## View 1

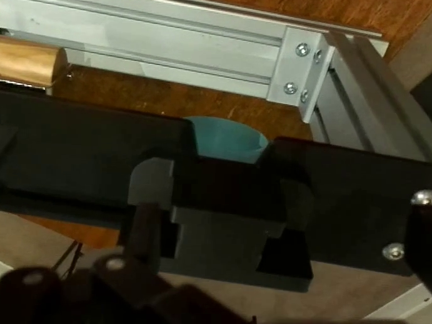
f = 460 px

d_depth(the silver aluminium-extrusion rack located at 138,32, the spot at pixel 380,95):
0.111 m
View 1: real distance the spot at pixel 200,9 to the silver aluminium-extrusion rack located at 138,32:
0.063 m
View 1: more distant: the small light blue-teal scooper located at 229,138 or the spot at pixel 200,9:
the spot at pixel 200,9
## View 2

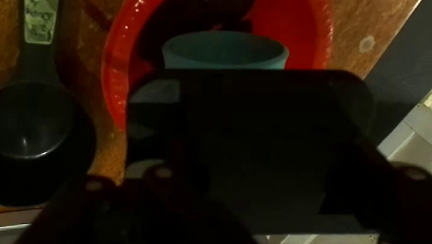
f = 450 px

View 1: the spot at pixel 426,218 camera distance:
0.149 m
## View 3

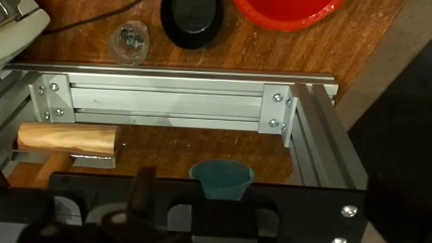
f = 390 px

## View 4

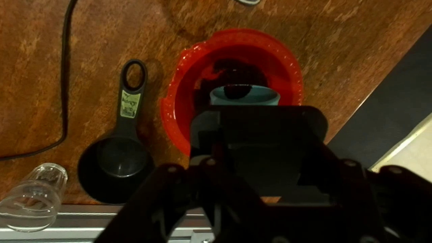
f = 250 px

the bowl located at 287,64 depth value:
0.241 m
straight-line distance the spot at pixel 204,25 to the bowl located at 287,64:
0.092 m
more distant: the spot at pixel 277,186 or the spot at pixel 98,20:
the spot at pixel 98,20
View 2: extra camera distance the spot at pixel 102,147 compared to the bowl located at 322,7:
0.053 m
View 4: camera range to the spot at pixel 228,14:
0.253 m
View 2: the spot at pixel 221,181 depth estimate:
0.150 m
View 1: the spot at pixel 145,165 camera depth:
0.239 m
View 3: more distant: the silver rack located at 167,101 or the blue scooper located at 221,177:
the silver rack
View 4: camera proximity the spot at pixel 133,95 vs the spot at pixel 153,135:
the spot at pixel 133,95
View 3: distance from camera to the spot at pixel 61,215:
0.345 m
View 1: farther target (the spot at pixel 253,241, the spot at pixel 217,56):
the spot at pixel 217,56
